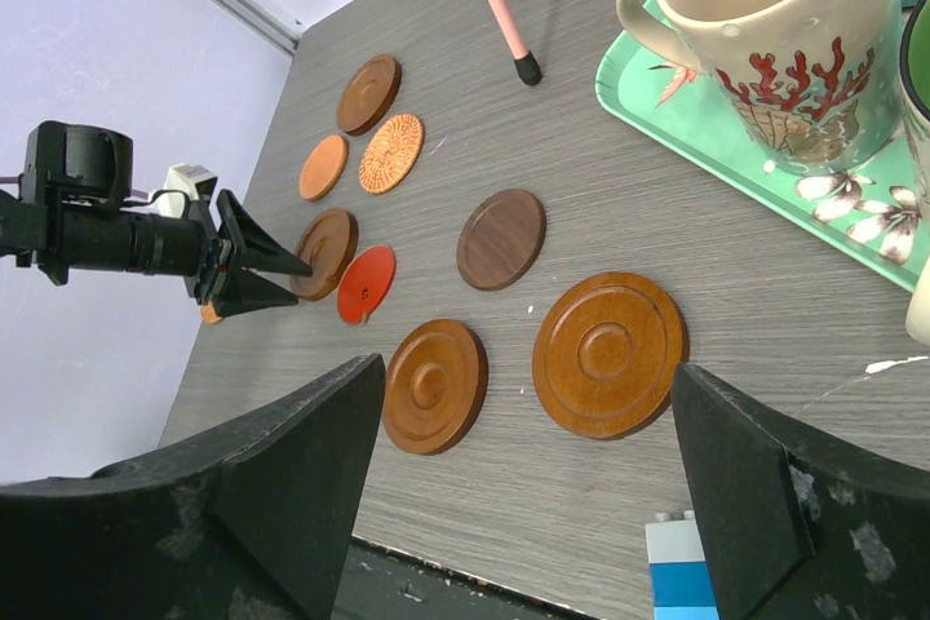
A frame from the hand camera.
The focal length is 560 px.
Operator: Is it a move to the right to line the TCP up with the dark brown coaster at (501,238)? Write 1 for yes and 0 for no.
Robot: 0
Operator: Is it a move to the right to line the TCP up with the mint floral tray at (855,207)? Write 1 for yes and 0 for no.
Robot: 1
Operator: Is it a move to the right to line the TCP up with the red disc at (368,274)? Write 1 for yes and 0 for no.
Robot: 0
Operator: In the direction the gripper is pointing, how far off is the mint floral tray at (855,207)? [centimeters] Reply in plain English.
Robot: In the gripper's forward direction, the gap from the tips to the mint floral tray at (855,207) measures 15.4 centimeters.
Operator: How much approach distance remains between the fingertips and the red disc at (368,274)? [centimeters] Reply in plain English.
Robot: Depth-wise, along the approach, the red disc at (368,274) lies in front of the fingers by 30.2 centimeters.
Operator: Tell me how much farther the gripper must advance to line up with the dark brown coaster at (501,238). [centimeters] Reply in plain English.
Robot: Along where the gripper points, the separation between its tips and the dark brown coaster at (501,238) is 25.5 centimeters.
